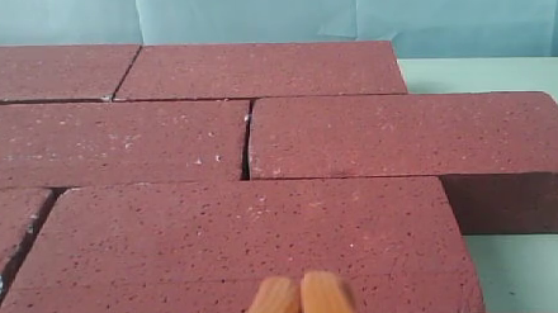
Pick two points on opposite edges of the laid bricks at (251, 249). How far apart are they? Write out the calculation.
Actual size ~ 23.7 cm
Endpoints: (30, 256), (465, 244)
Size in pixels = sqrt((465 - 30)**2 + (256 - 244)**2) = 435 px
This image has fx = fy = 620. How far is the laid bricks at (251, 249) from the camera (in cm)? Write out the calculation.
Depth = focal length * actual size / size in pixels = 620 * 23.7 / 435 = 33.8 cm
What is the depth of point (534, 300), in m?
0.381
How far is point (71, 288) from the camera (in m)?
0.321
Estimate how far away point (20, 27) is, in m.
0.707
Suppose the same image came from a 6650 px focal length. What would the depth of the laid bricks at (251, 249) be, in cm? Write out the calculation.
Depth = focal length * actual size / size in pixels = 6650 * 23.7 / 435 = 362.3 cm
